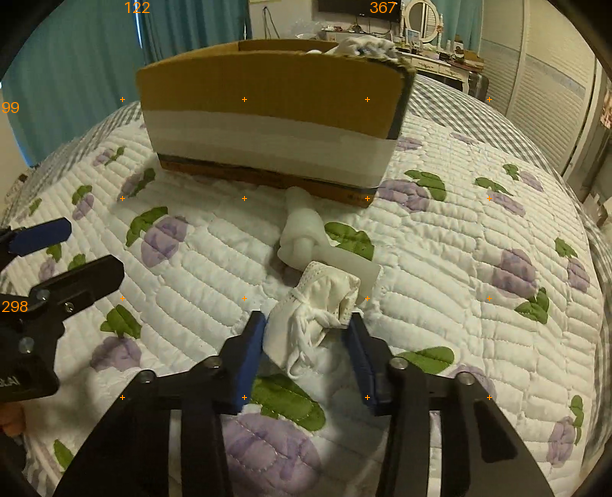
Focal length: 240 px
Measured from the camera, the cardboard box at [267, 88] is 11.3cm away.
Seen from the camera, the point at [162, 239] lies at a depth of 15.5cm.
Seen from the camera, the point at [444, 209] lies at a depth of 16.5cm.
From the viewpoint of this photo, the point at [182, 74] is 10.9cm away.
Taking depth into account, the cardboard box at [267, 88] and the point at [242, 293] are 12.5cm apart.
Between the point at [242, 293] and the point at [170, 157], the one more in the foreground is the point at [242, 293].
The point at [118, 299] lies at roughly 13.6cm from the camera.
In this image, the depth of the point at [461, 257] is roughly 14.0cm.
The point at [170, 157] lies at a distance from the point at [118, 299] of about 13.4cm.
